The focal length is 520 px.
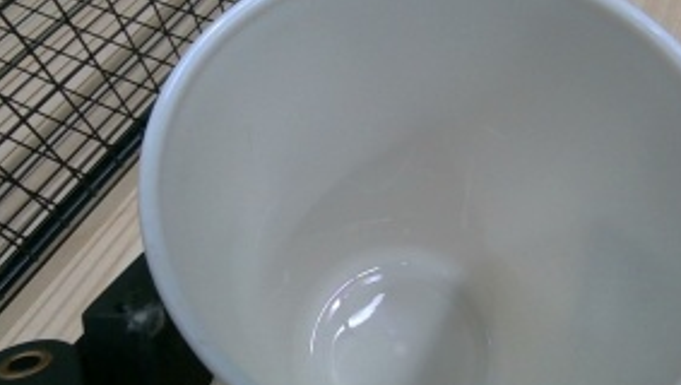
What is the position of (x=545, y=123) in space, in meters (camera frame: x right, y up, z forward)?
(0.031, 0.010, 0.077)

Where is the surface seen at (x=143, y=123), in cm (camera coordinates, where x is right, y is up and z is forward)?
(-6.9, 2.4, 18.9)

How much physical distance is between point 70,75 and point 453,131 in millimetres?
159

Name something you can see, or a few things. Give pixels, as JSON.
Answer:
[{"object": "cup", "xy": [448, 220]}]

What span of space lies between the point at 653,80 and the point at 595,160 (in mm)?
15

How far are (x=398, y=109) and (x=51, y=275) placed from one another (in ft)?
0.437

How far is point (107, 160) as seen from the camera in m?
0.179

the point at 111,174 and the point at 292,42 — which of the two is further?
the point at 111,174

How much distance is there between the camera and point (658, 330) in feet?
0.182

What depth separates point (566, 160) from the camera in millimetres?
77

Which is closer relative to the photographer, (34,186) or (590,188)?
(590,188)

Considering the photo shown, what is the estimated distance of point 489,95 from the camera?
0.080 m

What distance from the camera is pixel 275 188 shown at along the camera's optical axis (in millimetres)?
85

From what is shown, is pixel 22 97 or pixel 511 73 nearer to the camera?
pixel 511 73

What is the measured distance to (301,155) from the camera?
0.085 m

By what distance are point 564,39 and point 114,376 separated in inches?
2.86

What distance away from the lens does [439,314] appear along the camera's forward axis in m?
0.130

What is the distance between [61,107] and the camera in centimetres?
20.0
